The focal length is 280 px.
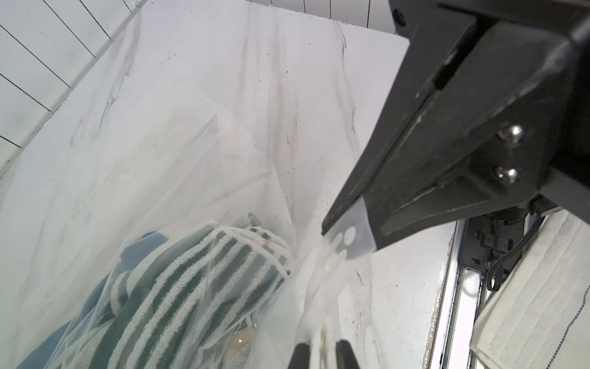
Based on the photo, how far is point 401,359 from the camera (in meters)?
0.318

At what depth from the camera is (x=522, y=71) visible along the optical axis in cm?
6.9

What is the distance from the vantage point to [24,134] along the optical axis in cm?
51.9

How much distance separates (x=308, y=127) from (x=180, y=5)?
0.387 metres

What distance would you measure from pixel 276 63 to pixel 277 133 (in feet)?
0.453

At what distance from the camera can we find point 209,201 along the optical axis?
42.2cm

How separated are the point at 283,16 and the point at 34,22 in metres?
0.410

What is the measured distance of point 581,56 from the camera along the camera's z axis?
0.065m

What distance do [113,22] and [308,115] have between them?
460 mm

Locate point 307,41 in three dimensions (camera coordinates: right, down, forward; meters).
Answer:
(0.026, -0.244, 0.524)

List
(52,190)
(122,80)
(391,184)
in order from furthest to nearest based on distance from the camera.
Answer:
(122,80) → (52,190) → (391,184)

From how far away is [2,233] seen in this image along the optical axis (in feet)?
1.442

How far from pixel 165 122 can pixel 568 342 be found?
62.1 cm

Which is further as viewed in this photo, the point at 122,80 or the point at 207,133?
the point at 122,80

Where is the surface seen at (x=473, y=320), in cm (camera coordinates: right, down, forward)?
(21.7, 15.4, 32.5)

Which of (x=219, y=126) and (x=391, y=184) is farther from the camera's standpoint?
(x=219, y=126)

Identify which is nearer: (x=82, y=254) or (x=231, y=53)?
(x=82, y=254)

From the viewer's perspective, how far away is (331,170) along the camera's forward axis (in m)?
0.419

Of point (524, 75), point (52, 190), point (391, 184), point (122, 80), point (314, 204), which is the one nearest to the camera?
point (524, 75)

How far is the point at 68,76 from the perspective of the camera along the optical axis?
21.91 inches

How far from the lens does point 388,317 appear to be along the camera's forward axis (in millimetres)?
337

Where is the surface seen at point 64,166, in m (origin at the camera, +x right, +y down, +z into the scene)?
(-0.366, -0.025, 0.474)

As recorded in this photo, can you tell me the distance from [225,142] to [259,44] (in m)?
0.199
